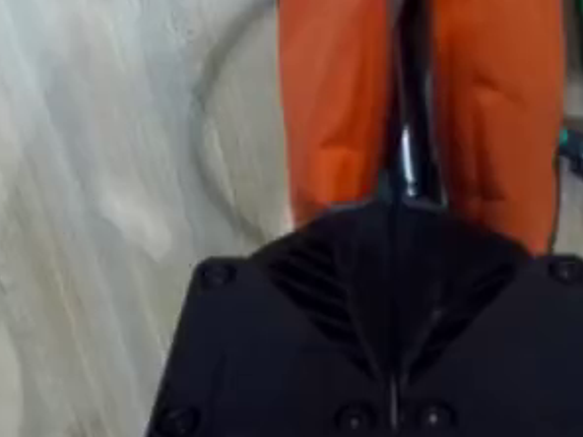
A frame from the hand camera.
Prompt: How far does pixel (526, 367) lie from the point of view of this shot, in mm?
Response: 123 mm

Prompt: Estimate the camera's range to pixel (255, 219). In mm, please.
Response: 302 mm

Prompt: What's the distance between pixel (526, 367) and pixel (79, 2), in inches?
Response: 9.2 in

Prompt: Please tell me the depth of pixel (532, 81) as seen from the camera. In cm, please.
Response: 17.2 cm

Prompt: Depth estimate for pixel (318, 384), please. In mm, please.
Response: 124 mm

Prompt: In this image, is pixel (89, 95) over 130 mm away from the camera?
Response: Yes

